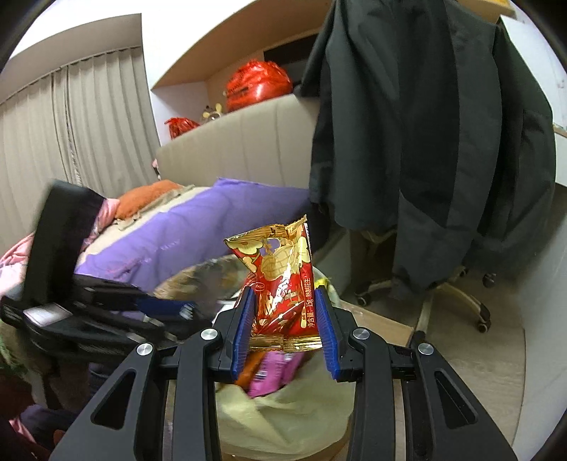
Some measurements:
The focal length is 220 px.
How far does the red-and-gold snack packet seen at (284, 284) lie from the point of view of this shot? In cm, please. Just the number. 12.9
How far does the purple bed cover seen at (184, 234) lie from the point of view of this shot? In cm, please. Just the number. 56.7
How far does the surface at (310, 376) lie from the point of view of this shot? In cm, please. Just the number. 14.2
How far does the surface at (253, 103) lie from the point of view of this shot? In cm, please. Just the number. 79.3
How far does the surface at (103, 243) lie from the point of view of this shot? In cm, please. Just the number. 70.8
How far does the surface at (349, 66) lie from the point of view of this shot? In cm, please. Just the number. 33.4
